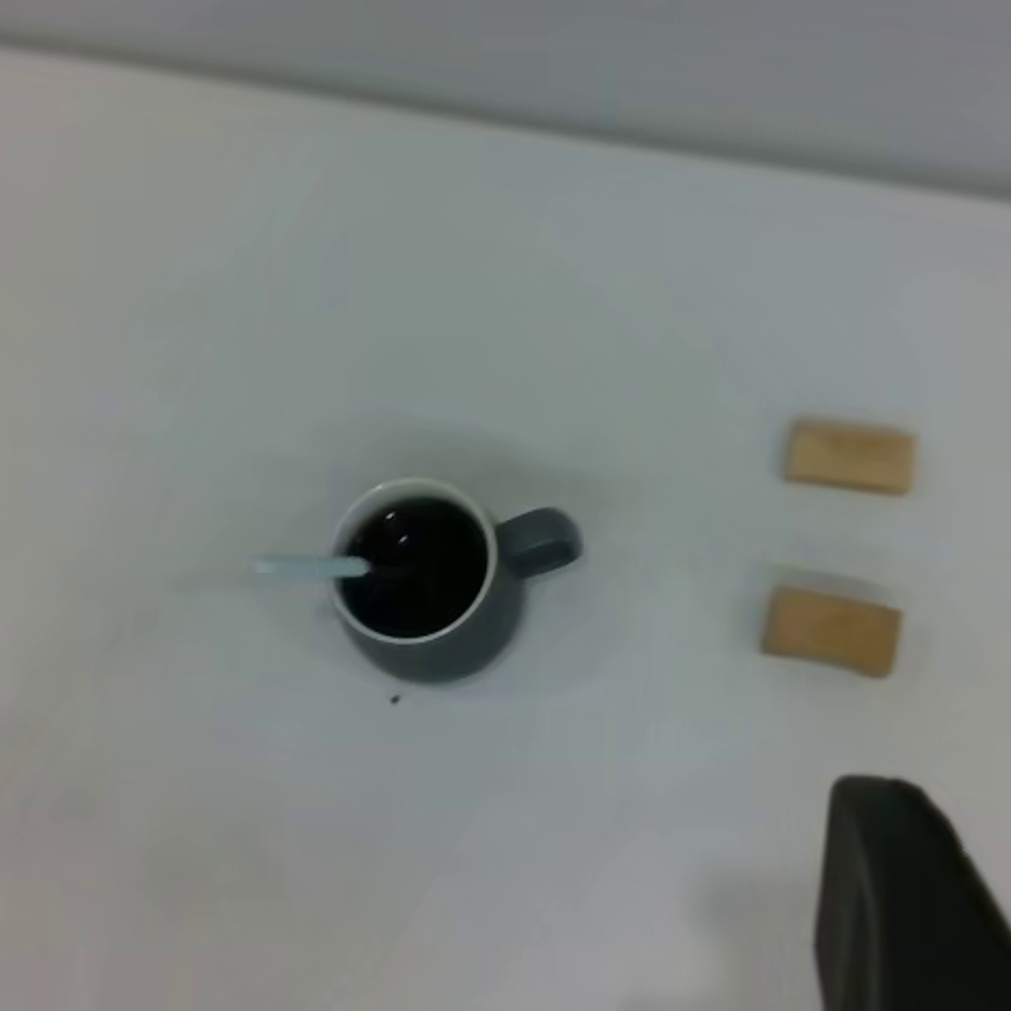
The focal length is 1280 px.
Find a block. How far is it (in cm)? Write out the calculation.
Pixel: (811, 626)
Opposite edges: (770, 617), (895, 645)
Apparent size = sqrt((895 - 770)^2 + (645 - 617)^2) = 128 px
Physical size ≈ 6.0 cm
Depth = focal length * physical size / apparent size = 1280 * 6.0 / 128 = 60.0 cm
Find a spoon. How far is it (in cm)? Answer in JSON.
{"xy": [306, 567], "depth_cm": 60.0}
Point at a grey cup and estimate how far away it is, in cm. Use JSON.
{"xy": [536, 542], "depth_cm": 61.8}
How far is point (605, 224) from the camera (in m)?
0.74
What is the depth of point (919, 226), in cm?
71.2
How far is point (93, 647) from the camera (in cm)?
70.2
